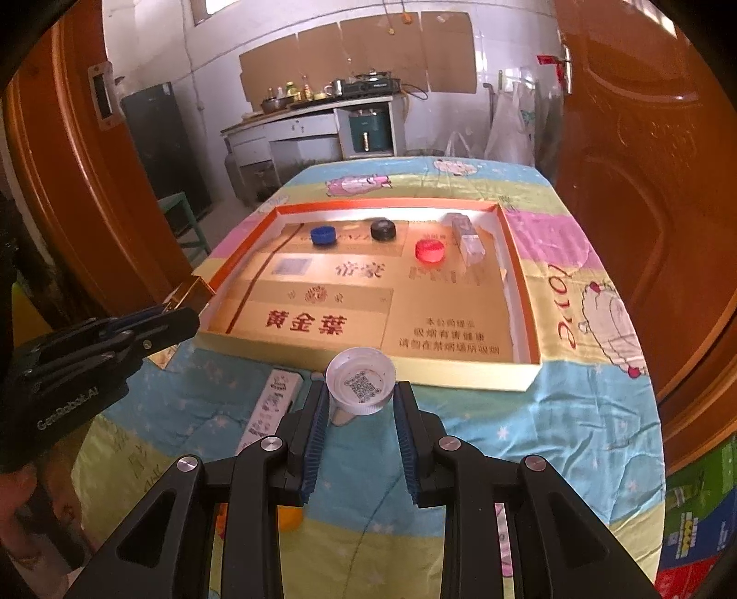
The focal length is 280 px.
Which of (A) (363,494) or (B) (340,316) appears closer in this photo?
(A) (363,494)

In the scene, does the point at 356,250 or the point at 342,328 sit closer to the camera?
the point at 342,328

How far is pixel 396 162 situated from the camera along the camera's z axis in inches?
21.24

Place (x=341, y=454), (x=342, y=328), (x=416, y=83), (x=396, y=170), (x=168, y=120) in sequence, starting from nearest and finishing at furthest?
(x=341, y=454) → (x=342, y=328) → (x=396, y=170) → (x=416, y=83) → (x=168, y=120)

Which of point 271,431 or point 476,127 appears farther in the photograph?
point 476,127

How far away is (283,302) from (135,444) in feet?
0.672

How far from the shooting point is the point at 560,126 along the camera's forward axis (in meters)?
0.938

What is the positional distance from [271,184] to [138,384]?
2.005 meters

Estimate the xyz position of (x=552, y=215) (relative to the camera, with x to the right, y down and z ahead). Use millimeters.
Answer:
(276, -147, 331)

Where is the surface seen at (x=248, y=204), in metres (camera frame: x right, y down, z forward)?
(-0.969, -0.938, 2.139)

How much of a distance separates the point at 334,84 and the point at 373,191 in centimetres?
181.5

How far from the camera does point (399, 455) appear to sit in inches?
6.30

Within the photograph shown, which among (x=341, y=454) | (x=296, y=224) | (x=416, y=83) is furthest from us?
(x=416, y=83)

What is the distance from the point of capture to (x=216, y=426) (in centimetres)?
19.0

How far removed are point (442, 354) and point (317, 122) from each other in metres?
1.703

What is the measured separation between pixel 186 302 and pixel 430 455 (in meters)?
0.153

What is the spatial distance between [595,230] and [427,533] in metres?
0.836

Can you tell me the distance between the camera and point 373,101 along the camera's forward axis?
4.014 ft

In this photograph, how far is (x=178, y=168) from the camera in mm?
1951

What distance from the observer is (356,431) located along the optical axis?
17.6 cm

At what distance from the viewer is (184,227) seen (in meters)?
2.175

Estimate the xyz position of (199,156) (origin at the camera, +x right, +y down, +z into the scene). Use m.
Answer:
(-1.620, -1.575, 2.145)

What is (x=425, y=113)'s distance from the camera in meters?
1.555
